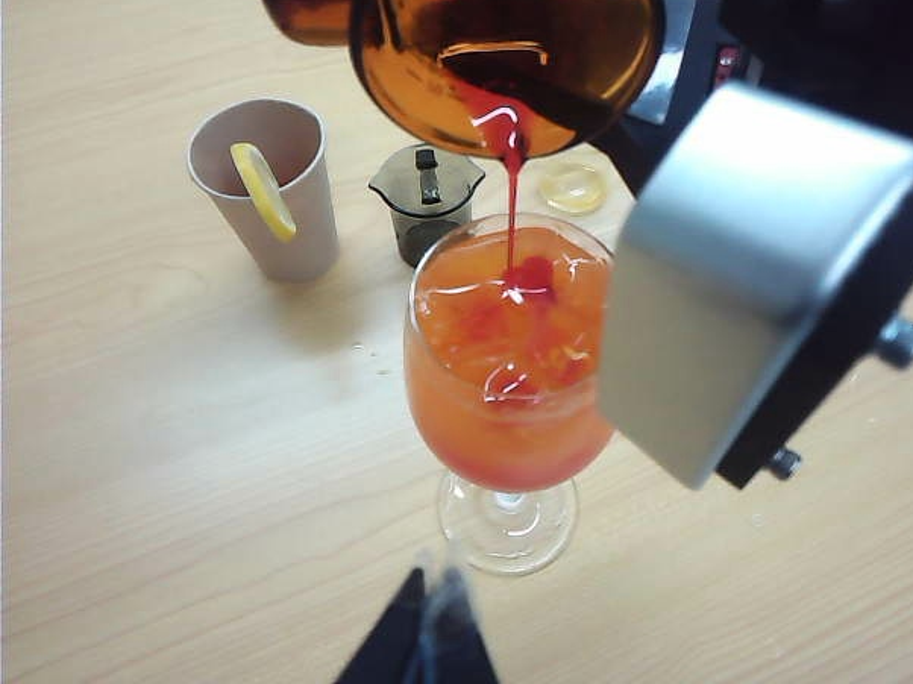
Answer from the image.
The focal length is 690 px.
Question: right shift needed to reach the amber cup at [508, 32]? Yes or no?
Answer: yes

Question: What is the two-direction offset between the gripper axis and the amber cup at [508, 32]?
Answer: Move the gripper 0.011 metres right and 0.062 metres up.

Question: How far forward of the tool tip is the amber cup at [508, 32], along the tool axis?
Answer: Around 0.097 metres to go.

